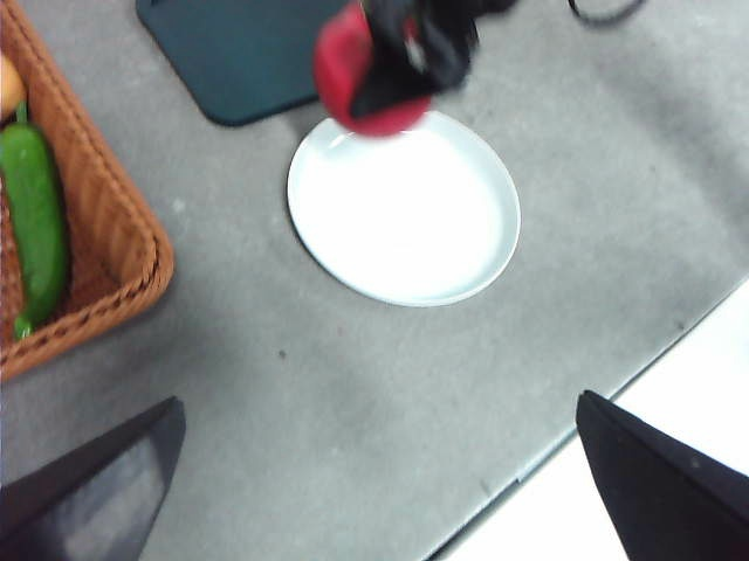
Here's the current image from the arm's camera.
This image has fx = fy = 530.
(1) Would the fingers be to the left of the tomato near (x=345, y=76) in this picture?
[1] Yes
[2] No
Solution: [2] No
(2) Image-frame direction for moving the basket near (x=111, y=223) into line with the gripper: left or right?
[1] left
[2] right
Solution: [2] right
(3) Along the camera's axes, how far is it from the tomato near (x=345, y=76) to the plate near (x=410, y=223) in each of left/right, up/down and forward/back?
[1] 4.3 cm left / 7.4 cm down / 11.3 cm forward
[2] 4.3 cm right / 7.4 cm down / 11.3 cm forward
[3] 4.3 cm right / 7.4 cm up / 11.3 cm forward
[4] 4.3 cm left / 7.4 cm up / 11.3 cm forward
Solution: [2] 4.3 cm right / 7.4 cm down / 11.3 cm forward
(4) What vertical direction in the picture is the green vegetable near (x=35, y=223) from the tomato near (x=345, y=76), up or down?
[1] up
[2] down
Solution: [2] down
